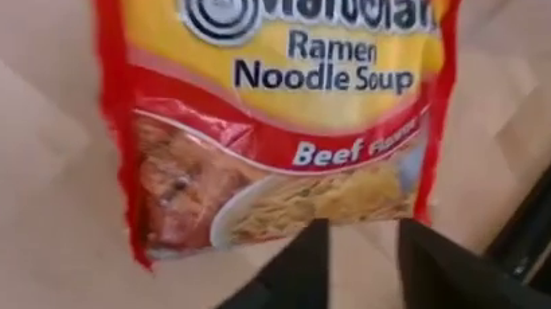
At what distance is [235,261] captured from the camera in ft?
0.65

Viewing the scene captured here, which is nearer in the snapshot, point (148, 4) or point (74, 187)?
point (148, 4)

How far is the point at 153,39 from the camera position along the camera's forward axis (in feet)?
0.45

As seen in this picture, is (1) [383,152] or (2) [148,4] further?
(1) [383,152]

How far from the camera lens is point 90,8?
0.534 feet

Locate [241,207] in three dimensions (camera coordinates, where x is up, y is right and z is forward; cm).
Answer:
(-1.9, -1.2, 16.2)

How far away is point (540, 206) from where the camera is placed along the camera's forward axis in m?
0.25

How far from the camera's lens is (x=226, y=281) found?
196 millimetres

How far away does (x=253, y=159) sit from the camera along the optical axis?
0.510 feet

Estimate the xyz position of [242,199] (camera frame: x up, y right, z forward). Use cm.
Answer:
(-1.6, -1.1, 16.1)

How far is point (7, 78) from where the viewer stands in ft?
0.52

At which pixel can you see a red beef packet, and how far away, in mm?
[282, 101], 149 mm

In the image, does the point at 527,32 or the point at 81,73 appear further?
the point at 527,32

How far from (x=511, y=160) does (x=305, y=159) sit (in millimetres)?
162

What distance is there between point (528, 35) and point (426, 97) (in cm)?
12.2

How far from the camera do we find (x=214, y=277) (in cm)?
19.4

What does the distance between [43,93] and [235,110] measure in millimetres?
68

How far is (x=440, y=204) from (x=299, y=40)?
0.461 ft
